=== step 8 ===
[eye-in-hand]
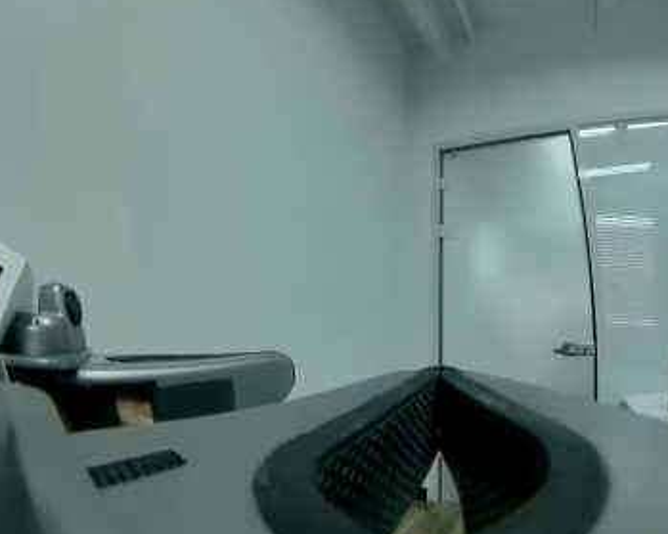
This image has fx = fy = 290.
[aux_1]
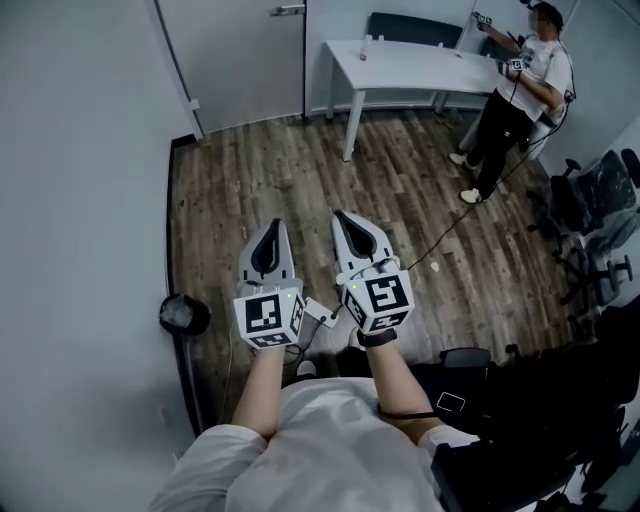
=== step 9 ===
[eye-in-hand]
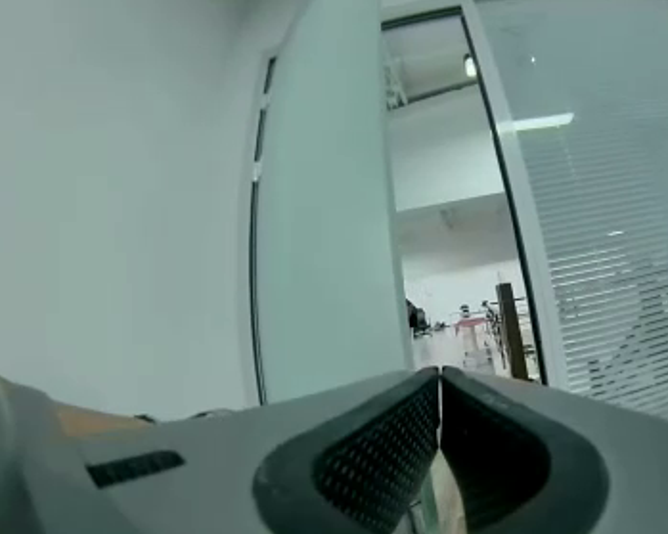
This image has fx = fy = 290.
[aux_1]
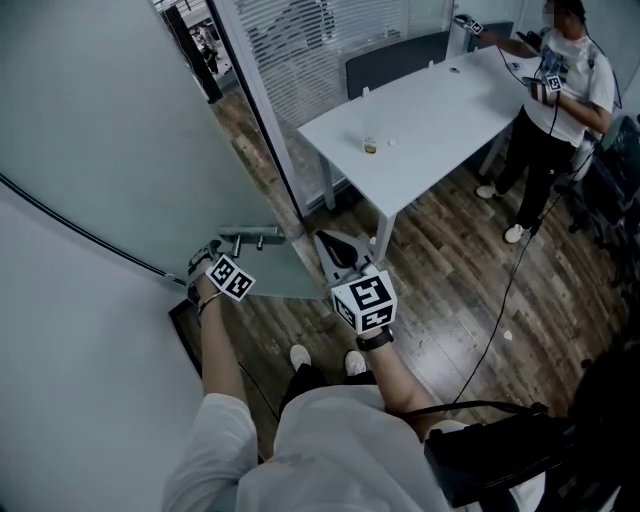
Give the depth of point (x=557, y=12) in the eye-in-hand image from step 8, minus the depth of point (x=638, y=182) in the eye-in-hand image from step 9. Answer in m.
0.78

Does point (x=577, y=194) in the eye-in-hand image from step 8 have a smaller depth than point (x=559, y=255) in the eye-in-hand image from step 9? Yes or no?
no

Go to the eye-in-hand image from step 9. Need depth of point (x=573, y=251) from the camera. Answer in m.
0.59

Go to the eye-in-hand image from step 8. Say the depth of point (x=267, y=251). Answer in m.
1.17

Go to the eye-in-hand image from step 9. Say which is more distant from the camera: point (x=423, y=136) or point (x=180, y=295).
point (x=423, y=136)

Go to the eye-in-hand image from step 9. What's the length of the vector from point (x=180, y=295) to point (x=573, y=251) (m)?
1.31

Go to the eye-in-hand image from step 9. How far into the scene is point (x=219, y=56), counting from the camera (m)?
1.30

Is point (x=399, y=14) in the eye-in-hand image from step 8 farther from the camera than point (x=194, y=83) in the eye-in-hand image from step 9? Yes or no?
yes

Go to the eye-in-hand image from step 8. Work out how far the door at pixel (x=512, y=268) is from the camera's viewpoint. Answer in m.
1.45

